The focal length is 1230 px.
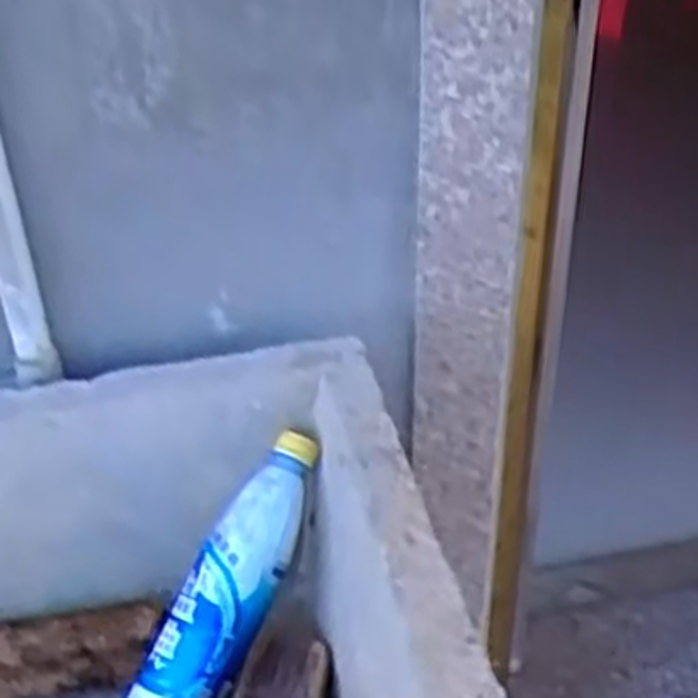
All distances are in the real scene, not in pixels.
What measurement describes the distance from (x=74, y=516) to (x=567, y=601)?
850 mm

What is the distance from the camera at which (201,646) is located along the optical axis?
0.818m

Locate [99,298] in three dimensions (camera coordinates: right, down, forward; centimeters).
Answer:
(-17.5, -3.4, 89.7)

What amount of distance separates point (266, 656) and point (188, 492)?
0.131m

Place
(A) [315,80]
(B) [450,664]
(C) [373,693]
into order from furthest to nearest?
(A) [315,80] > (C) [373,693] > (B) [450,664]

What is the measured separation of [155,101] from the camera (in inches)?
32.38

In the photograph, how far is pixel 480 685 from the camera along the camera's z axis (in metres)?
0.654

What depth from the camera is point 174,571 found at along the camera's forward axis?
908mm

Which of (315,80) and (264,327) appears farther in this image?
(264,327)

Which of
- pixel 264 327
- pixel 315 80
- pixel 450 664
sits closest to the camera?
pixel 450 664

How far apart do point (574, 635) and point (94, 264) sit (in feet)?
2.867

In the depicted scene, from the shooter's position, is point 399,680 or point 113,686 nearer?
point 399,680

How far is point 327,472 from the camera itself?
0.869m

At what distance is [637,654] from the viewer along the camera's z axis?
1.465m

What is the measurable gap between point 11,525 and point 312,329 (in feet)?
0.858

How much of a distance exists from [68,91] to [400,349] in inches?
12.73

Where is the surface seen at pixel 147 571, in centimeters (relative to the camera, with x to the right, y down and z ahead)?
(-14.7, 16.3, 90.4)

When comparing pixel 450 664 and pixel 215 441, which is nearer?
pixel 450 664

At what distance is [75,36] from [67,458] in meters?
0.274

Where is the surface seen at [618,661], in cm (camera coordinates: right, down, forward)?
(33.0, 38.3, 146.3)

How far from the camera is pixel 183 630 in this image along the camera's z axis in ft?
2.679

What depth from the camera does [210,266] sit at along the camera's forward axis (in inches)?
35.63

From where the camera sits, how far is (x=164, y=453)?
877 millimetres
